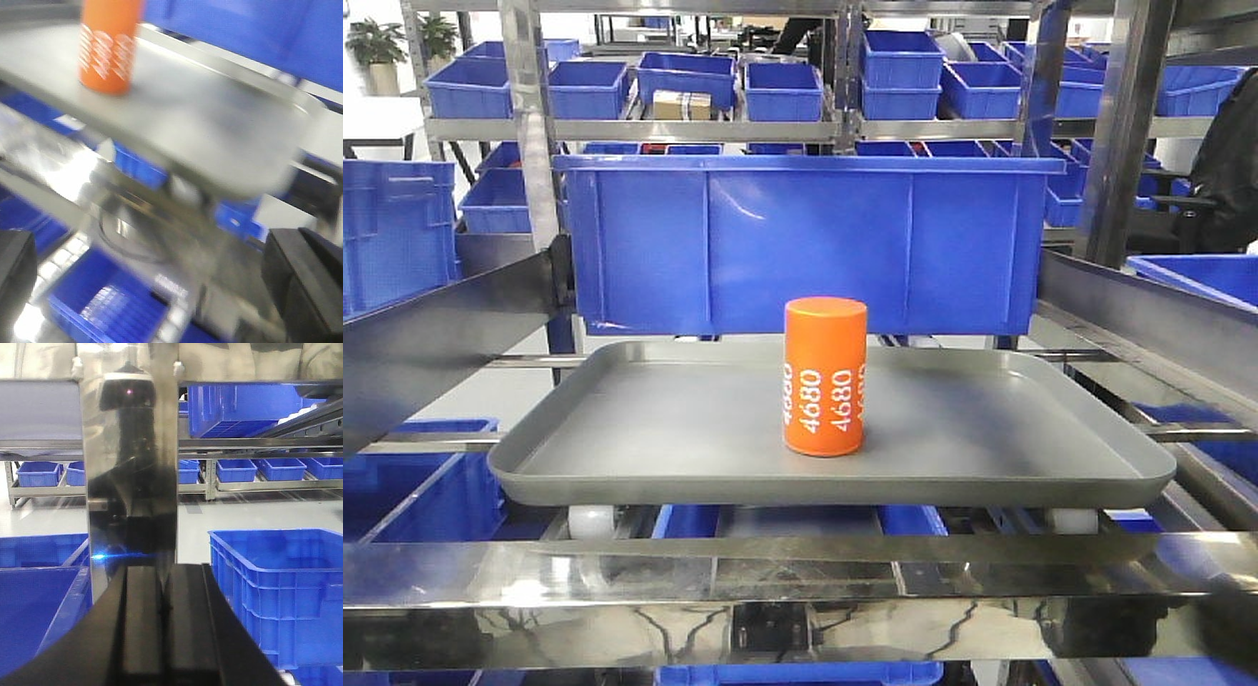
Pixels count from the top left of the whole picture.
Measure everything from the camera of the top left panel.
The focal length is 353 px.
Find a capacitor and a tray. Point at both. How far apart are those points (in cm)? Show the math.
Capacitor: pixel (109, 43), depth ≈ 28.7 cm
Tray: pixel (223, 121), depth ≈ 33.3 cm
Gap in the image plane ≈ 11.6 cm
Depth gap = 33.3 - 28.7 = 4.6 cm
Straight-line distance = sqrt(gap in the image plane^2 + depth gap^2) = sqrt(11.6^2 + 4.6^2) = 12.5 cm
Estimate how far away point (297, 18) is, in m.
0.493
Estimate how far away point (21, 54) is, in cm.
34.3
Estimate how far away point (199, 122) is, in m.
0.319
